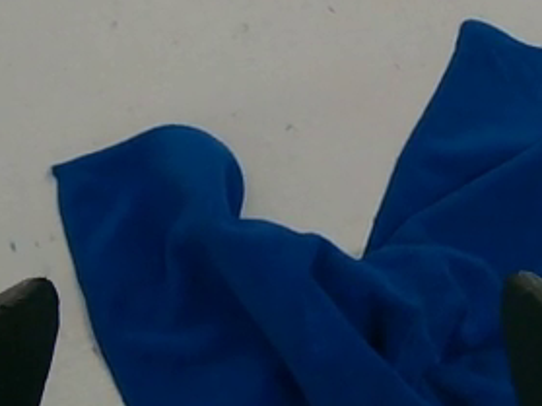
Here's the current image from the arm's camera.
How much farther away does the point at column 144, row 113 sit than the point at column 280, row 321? 5.7 cm
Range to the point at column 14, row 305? 13.0 cm
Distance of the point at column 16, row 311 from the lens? 13.1 cm
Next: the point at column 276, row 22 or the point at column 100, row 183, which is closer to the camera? The point at column 100, row 183
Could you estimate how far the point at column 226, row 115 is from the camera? 42.1 cm
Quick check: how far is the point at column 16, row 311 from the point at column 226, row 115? 29.8 cm
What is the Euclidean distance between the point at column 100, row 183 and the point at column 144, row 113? 4.8 cm
